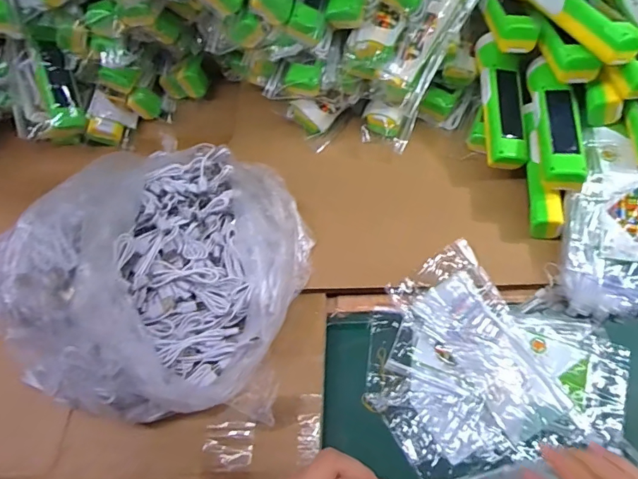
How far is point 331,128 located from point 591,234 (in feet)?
1.120

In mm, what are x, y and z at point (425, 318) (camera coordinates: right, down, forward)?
(114, 84, 472)

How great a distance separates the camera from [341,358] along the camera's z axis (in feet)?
1.592

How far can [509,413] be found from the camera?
426 mm

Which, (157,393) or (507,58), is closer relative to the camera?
(157,393)

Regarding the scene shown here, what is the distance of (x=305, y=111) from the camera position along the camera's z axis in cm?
60.1

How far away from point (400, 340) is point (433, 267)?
89 millimetres

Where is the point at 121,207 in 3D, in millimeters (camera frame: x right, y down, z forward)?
(-209, -34, 490)

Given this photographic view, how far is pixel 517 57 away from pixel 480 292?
0.958 ft

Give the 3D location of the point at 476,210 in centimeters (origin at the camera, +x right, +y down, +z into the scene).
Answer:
(19.2, -3.6, 53.1)

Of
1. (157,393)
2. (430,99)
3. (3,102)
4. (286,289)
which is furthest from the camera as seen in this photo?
(3,102)

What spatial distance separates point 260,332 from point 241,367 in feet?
0.130

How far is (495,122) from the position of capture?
20.26 inches

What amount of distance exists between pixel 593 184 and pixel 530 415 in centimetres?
25.1

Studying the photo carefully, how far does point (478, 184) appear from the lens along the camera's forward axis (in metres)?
0.551

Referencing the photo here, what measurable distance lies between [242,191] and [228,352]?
18.2 cm

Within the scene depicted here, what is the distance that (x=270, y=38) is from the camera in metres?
0.534

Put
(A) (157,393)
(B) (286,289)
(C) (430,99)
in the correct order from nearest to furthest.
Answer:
(A) (157,393) < (B) (286,289) < (C) (430,99)

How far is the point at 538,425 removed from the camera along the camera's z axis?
418mm

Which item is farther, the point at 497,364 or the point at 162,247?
the point at 162,247

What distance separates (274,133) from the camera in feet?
2.084

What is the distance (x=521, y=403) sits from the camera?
427 millimetres

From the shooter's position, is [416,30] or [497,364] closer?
[497,364]
